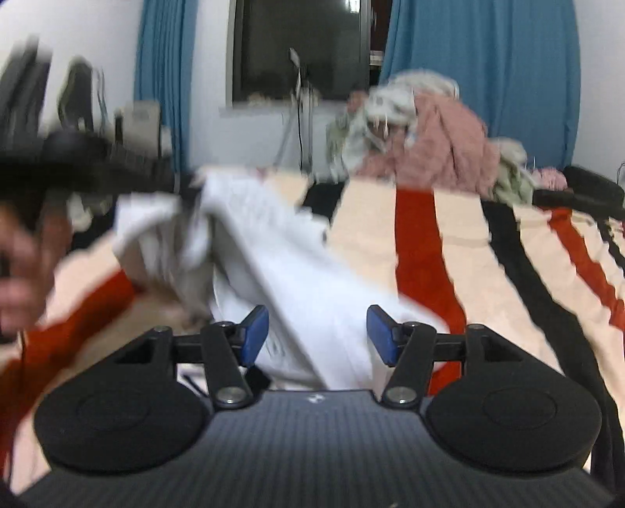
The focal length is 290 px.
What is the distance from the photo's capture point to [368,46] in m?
1.519

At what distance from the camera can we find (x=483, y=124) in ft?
4.652

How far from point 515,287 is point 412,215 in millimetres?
255

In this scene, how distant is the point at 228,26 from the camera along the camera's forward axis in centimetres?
147.6

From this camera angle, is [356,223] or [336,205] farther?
[336,205]

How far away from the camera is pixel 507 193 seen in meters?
1.119

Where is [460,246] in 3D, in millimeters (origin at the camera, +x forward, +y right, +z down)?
(475, 254, 7)

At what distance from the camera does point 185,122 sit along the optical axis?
5.668ft

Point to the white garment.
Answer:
(297, 281)

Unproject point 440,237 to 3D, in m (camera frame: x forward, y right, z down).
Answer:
(0.491, 0.220, -0.009)

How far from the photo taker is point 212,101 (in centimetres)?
171.2

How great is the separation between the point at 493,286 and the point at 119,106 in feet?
7.250

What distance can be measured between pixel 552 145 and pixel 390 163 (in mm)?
1297

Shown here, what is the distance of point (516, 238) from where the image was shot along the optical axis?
0.498 meters

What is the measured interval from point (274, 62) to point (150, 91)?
882mm

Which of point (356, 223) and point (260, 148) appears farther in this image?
point (260, 148)

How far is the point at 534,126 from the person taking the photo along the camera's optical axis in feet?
4.470

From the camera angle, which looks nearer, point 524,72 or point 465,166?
point 465,166
